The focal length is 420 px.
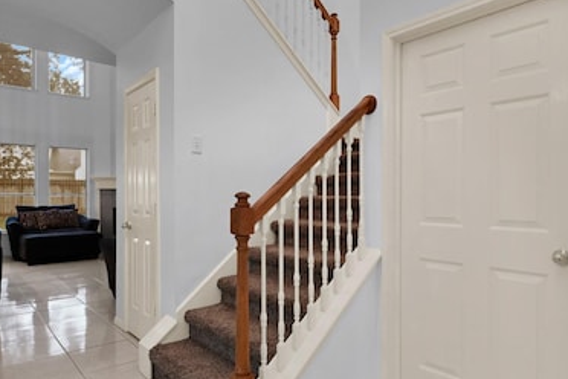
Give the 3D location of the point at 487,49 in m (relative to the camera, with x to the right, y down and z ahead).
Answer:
(0.95, -0.66, 2.03)

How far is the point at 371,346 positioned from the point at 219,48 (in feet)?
7.69

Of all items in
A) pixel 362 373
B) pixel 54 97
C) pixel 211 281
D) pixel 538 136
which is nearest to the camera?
pixel 538 136

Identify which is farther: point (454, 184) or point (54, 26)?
point (54, 26)

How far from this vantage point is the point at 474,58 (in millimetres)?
2073

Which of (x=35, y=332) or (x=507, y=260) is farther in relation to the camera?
(x=35, y=332)

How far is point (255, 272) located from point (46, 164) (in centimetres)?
689

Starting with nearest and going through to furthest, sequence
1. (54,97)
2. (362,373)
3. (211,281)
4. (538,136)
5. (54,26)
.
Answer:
(538,136) < (362,373) < (211,281) < (54,26) < (54,97)

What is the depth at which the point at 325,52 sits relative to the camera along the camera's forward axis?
4548 mm

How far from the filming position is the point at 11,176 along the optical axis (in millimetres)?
7790

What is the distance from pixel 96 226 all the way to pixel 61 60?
3554mm

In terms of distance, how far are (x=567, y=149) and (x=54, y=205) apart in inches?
338

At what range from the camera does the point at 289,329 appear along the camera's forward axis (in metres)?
2.30

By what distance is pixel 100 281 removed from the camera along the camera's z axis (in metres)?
5.52

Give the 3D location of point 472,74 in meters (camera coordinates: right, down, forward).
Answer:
(0.91, -0.56, 2.08)

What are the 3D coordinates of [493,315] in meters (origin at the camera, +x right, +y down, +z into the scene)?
(0.97, 0.59, 1.98)

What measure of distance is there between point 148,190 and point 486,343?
2475mm

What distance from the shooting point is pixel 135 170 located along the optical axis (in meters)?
3.51

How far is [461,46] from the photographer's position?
2.12m

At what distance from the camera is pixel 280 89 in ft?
11.7

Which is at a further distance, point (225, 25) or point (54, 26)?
point (54, 26)

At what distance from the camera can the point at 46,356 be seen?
9.88 ft

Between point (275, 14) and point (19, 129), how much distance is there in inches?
250
